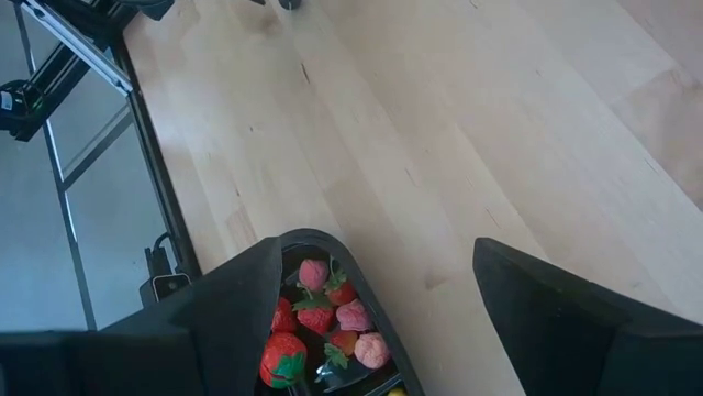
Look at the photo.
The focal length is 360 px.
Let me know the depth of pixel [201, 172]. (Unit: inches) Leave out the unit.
17.2
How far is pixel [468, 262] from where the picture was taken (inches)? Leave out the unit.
11.4
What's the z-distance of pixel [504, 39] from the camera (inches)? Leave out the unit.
11.7
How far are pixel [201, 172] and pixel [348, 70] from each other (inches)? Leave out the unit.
8.7
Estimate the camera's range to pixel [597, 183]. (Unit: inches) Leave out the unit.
10.1
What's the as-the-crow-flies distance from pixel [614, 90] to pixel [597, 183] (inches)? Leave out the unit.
2.7
